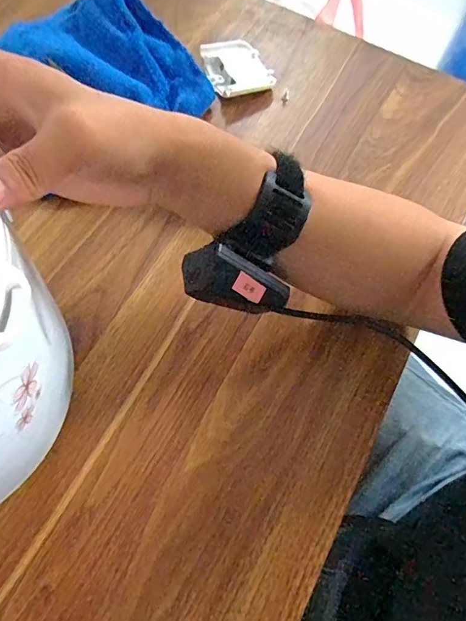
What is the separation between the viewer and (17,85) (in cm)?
20.6

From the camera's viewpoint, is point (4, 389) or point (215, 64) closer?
point (4, 389)

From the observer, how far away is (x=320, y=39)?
53.9 centimetres

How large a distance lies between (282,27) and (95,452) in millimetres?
500

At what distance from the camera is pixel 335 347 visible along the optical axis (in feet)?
1.225

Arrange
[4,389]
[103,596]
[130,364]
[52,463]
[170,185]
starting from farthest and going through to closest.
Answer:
1. [130,364]
2. [52,463]
3. [103,596]
4. [170,185]
5. [4,389]

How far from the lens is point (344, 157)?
471 mm

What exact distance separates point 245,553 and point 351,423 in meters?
0.123

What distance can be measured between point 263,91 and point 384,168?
14.9cm

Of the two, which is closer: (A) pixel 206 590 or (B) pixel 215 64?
(A) pixel 206 590

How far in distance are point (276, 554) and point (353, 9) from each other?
662 millimetres

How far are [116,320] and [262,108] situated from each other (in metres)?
0.275

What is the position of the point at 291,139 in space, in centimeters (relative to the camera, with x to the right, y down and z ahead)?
(5.8, -17.1, 47.3)

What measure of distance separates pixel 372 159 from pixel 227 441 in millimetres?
314

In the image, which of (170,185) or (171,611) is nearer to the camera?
(170,185)

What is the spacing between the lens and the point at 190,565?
1.000 ft

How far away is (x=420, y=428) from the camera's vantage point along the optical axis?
505 millimetres

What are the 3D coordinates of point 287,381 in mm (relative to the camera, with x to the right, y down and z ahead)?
(42, 56, 365)

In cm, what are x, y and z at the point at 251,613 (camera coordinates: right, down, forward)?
(1.2, 19.8, 29.6)

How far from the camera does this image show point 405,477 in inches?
19.00

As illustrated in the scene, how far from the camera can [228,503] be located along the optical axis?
0.324 metres

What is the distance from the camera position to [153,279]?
0.389m

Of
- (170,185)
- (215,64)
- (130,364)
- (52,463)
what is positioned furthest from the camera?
(215,64)
